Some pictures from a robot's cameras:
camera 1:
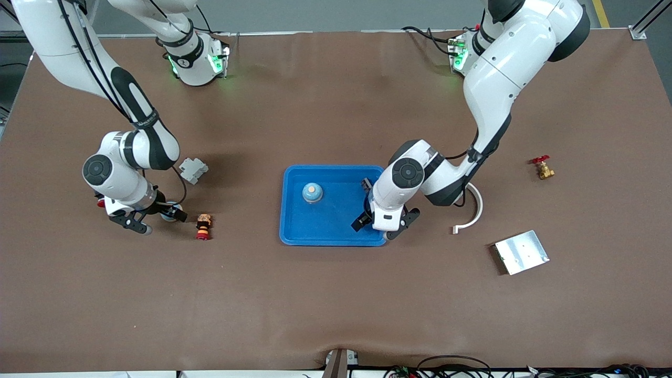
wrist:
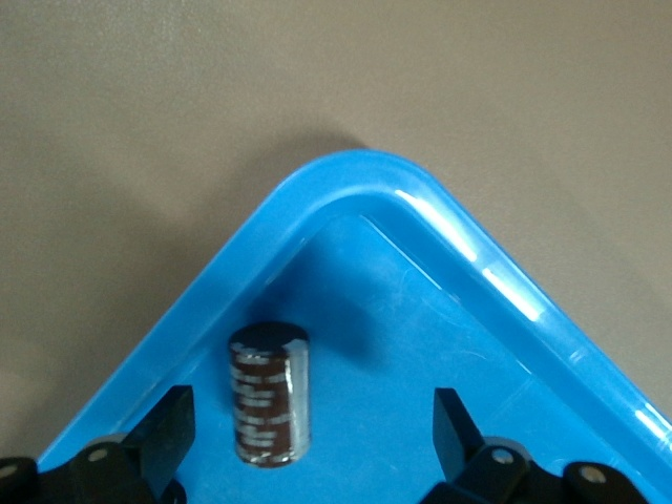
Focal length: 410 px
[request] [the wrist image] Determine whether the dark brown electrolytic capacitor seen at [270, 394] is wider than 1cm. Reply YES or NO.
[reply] YES.
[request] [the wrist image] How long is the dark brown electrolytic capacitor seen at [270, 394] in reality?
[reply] Roughly 5.0cm.
